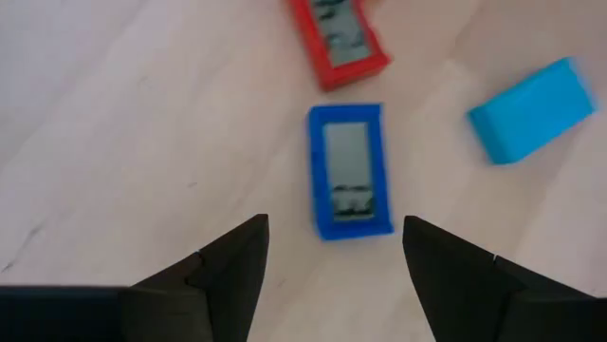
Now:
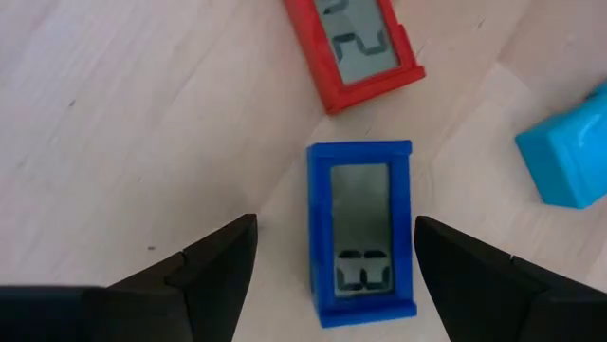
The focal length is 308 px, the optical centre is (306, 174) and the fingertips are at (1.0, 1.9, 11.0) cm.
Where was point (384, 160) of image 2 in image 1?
[365, 119]
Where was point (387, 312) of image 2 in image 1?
[370, 230]
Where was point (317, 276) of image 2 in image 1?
[317, 204]
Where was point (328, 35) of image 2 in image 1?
[322, 34]
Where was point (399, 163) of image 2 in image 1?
[376, 123]
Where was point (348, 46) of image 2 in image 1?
[336, 41]
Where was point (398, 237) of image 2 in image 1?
[377, 177]
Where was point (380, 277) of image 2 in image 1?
[365, 206]
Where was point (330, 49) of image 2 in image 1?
[323, 43]
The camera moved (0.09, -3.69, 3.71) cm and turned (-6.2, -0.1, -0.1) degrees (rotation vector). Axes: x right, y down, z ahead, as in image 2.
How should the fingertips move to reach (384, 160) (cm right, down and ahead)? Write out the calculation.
Same point in image 1: (365, 119)
Lens distortion: small
Without the rotation = (365, 119) rotated by (6.2, 0.1, 0.1) degrees = (367, 84)
Shift in y = 84 − 160 = -76 px
Pixels from centre = 84 − 174 = -90 px
Depth = (focal length × move down − pixels from centre × move ahead) / shift = (308 × (-3.69) − (-90) × 3.71) / (-76) = (-1136.52 − (-333.9)) / (-76) = -802.62 / (-76) = 10.6 cm
Right of the camera = (x − centre x) × depth / focal length = (384 − 306) × 10.6 / 308 = 2.7 cm
Down from the camera = (y − centre y) × depth / focal length = (160 − 174) × 10.6 / 308 = -0.5 cm
Offset = (right, down, depth) − fingertips = (2.7, -0.5, 10.6) − (1.0, 1.9, 11.0) = (1.7, -2.4, -0.4) cm
Between the fingers? no
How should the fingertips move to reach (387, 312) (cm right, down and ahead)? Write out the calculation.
Same point in image 1: (370, 230)
Lens distortion: small
Without the rotation = (370, 230) rotated by (6.2, 0.1, 0.1) degrees = (370, 196)
Shift in y = 196 − 312 = -116 px
Pixels from centre = 196 − 174 = 22 px
Depth = (focal length × move down − pixels from centre × move ahead) / shift = (308 × (-3.69) − 22 × 3.71) / (-116) = (-1136.52 − 81.62) / (-116) = -1218.14 / (-116) = 10.5 cm
Right of the camera = (x − centre x) × depth / focal length = (387 − 306) × 10.5 / 308 = 2.8 cm
Down from the camera = (y − centre y) × depth / focal length = (312 − 174) × 10.5 / 308 = 4.7 cm
Offset = (right, down, depth) − fingertips = (2.8, 4.7, 10.5) − (1.0, 1.9, 11.0) = (1.8, 2.8, -0.5) cm
Between the fingers? no
